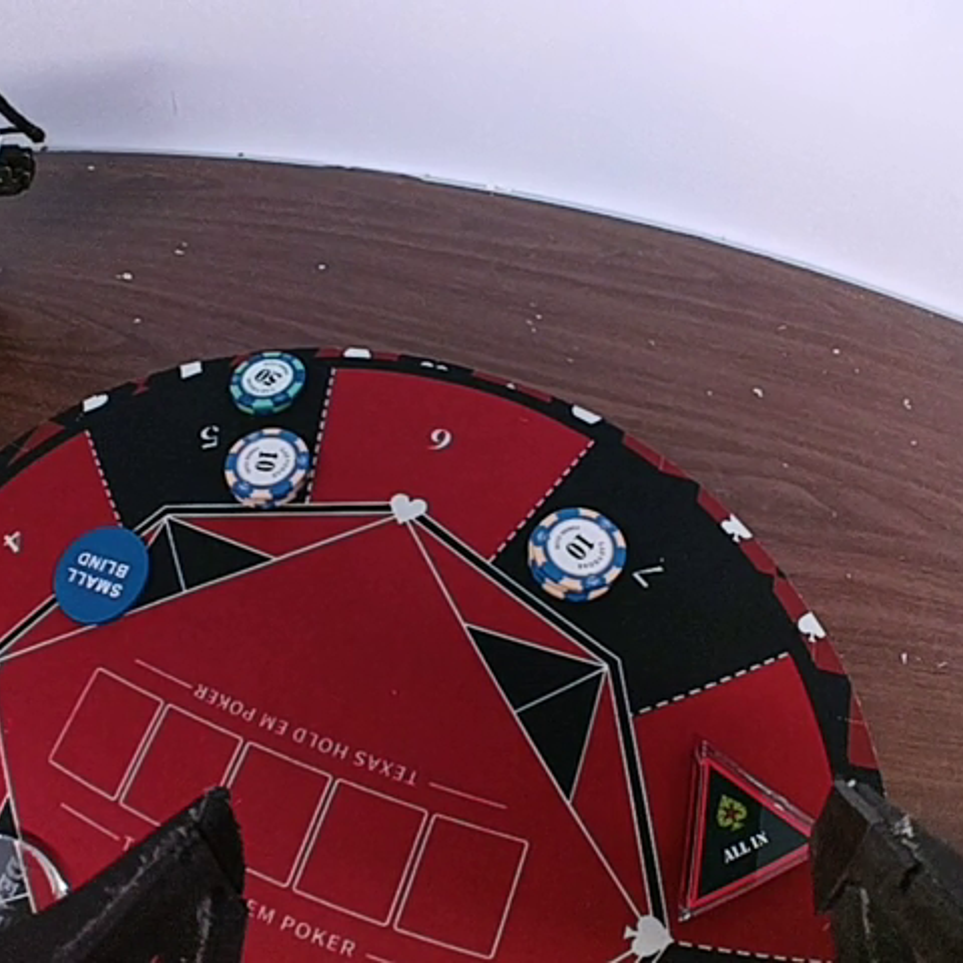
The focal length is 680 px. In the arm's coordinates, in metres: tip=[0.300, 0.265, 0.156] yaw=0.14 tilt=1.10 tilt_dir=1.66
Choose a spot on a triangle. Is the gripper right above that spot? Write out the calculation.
Triangle: pixel (528, 673)
Where the gripper would land: (495, 900)
Error right in the picture ≈ 0.013 m
Error up in the picture ≈ 0.089 m
Picture right, in the arm's axes = (cos(yaw), sin(yaw)) = (cos(0.14), sin(0.14)) = (0.990, 0.140)
Picture up, in the arm's axes = (-sin(yaw), cos(yaw)) = (-0.140, 0.990)
Move = error right × picture right + error up × picture up = 0.013 × (0.990, 0.140) + 0.089 × (-0.140, 0.990) = (0.000, 0.090) m
Goal = tip + move = (0.300, 0.265) + (0.000, 0.090) = (0.300, 0.355) m
Length of the move = √(0.000² + 0.090²) = 0.090 m
Lined up (within 0.02 m)? 0.090 ≥ 0.02, so no
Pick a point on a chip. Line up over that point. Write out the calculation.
Chip: pixel (265, 386)
Where the gripper would land: (495, 900)
Error right in the picture ≈ -0.121 m
Error up in the picture ≈ 0.230 m
Picture right, in the arm's axes = (cos(yaw), sin(yaw)) = (cos(0.14), sin(0.14)) = (0.990, 0.140)
Picture up, in the arm's axes = (-sin(yaw), cos(yaw)) = (-0.140, 0.990)
Move = error right × picture right + error up × picture up = -0.121 × (0.990, 0.140) + 0.230 × (-0.140, 0.990) = (-0.152, 0.211) m
Goal = tip + move = (0.300, 0.265) + (-0.152, 0.211) = (0.148, 0.476) m
Length of the move = √((-0.152)² + 0.211²) = 0.260 m
Lined up to begin with (within 0.02 m)? 0.260 ≥ 0.02, so no
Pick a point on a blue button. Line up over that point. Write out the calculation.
Blue button: pixel (101, 572)
Where the gripper would land: (495, 900)
Error right in the picture ≈ -0.175 m
Error up in the picture ≈ 0.117 m
Picture right, in the arm's axes = (cos(yaw), sin(yaw)) = (cos(0.14), sin(0.14)) = (0.990, 0.140)
Picture up, in the arm's axes = (-sin(yaw), cos(yaw)) = (-0.140, 0.990)
Move = error right × picture right + error up × picture up = -0.175 × (0.990, 0.140) + 0.117 × (-0.140, 0.990) = (-0.190, 0.091) m
Goal = tip + move = (0.300, 0.265) + (-0.190, 0.091) = (0.110, 0.356) m
Length of the move = √((-0.190)² + 0.091²) = 0.211 m
Lined up to begin with (within 0.02 m)? 0.211 ≥ 0.02, so no
